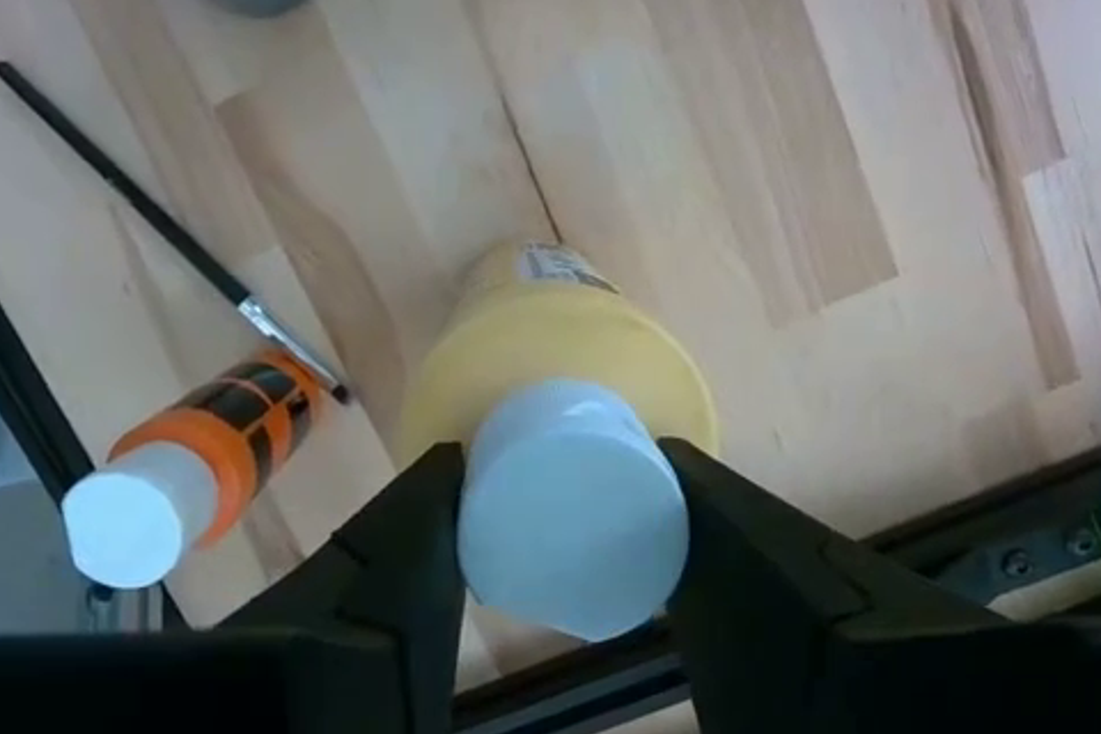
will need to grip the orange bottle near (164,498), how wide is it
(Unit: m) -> 0.032 meters
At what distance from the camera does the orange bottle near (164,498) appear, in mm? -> 157 millimeters
